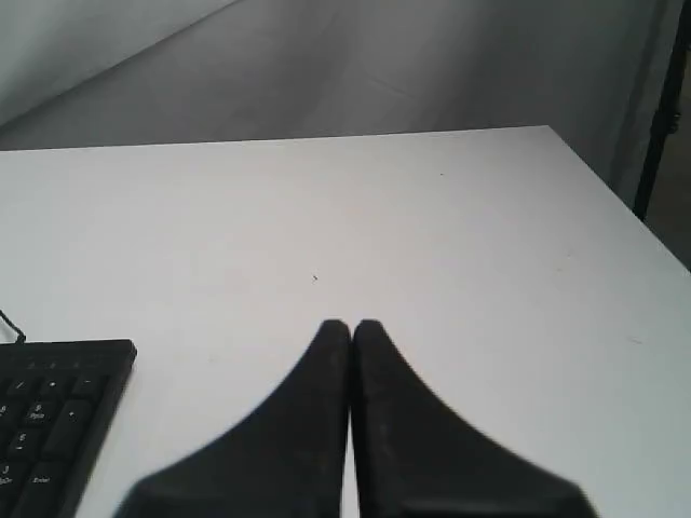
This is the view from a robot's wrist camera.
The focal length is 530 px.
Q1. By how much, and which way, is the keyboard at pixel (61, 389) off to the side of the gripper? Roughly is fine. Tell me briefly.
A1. Should be 7 in left.

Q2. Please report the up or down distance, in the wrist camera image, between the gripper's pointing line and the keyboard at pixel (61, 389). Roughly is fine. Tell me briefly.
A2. Looks like 5 in down.

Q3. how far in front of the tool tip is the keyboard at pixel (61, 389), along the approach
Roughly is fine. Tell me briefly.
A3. Looks like 7 in.

